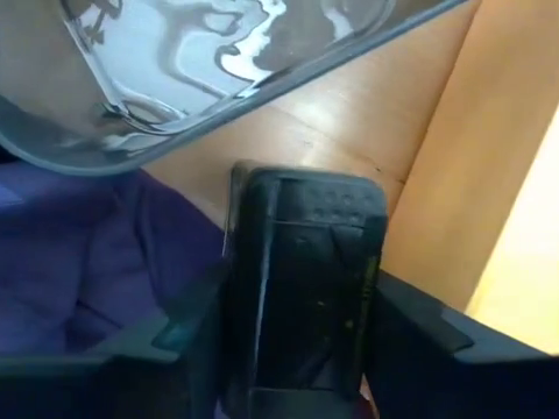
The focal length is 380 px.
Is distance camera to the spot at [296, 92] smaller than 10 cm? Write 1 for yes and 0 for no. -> 0
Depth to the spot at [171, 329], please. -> 6.3 cm
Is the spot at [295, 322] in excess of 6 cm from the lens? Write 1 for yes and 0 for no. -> 1
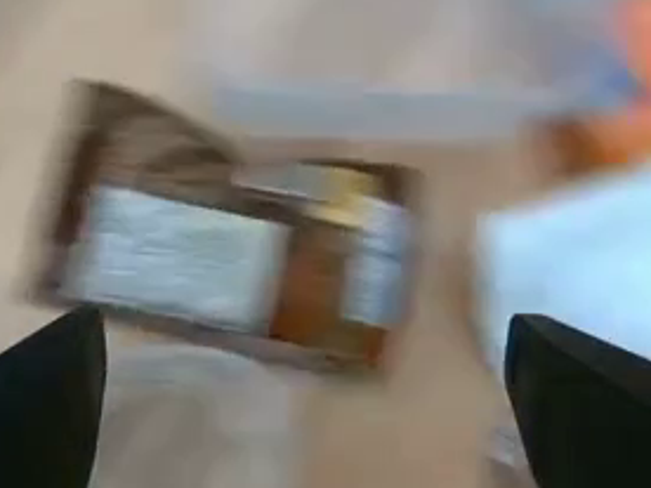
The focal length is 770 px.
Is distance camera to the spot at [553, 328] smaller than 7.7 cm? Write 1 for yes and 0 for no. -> 0
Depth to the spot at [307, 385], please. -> 26.3 cm
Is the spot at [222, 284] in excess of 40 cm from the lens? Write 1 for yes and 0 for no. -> 0
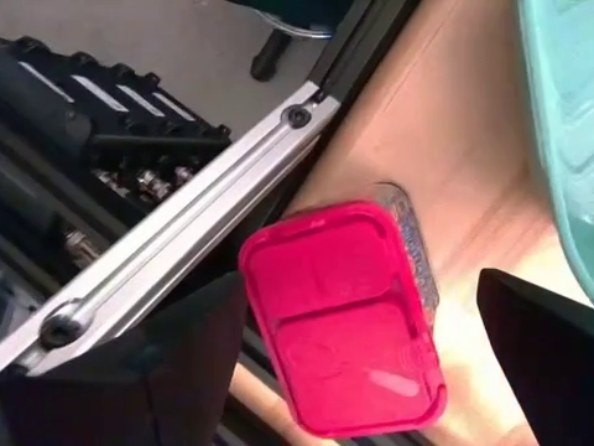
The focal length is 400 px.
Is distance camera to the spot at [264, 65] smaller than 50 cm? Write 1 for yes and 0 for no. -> 0
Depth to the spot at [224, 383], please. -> 9.5 cm
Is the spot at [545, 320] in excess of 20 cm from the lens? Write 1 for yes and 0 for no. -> 0
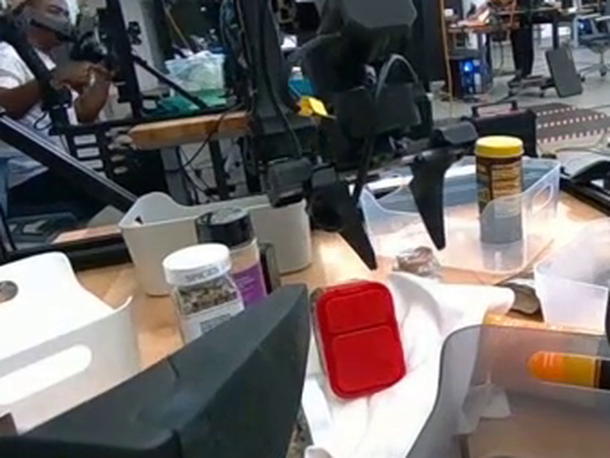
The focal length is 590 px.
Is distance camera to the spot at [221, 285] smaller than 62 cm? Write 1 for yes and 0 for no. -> 1
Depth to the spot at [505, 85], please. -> 489.5 cm
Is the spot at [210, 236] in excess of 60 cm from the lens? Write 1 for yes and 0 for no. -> 0
